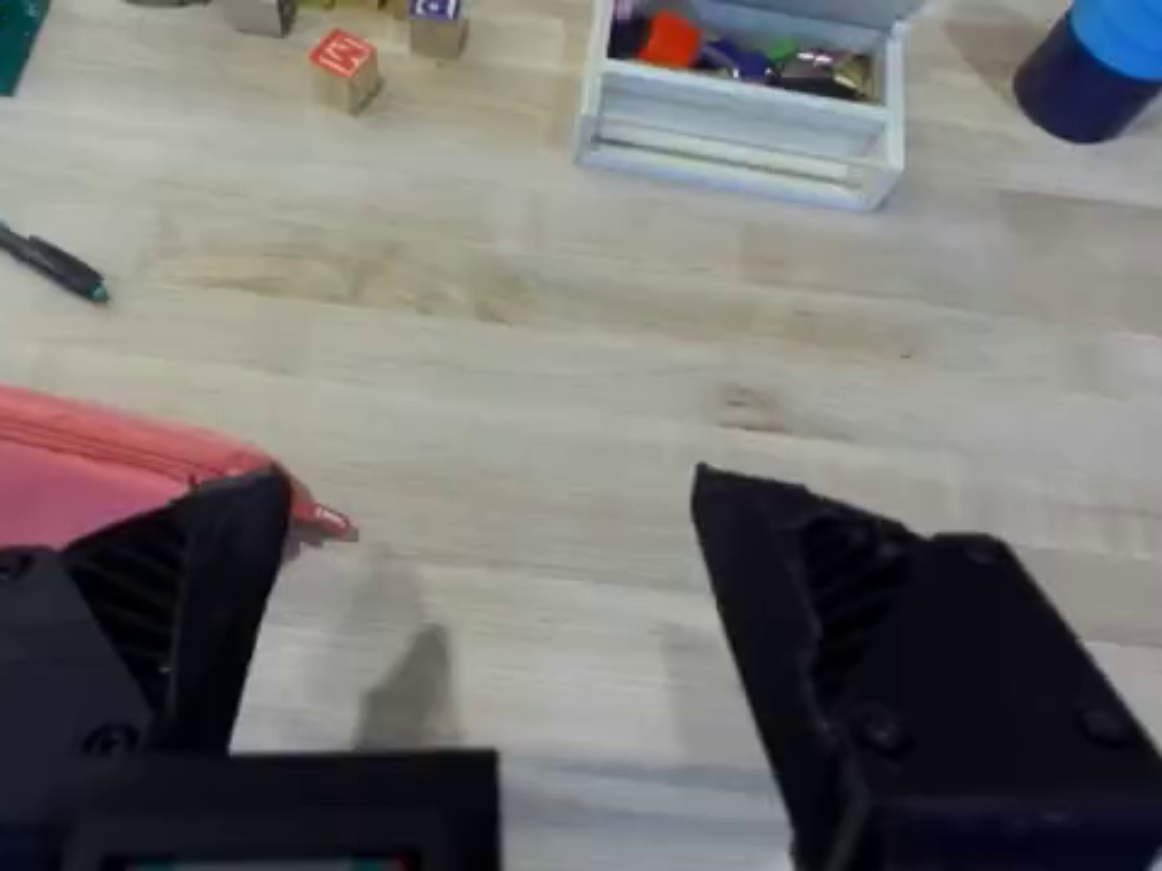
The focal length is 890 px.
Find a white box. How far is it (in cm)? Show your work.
Position in the image: (676, 124)
Edge pixels: (584, 77), (905, 106)
Apparent size = sqrt((905 - 584)^2 + (106 - 77)^2) = 322 px
Real size ≈ 18.4 cm
Distance = focal length * real size / apparent size = 890 * 18.4 / 322 = 50.9 cm
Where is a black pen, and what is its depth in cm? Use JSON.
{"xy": [30, 250], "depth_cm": 47.6}
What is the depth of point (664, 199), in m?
0.523
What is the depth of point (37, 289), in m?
0.477
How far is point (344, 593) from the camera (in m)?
0.426
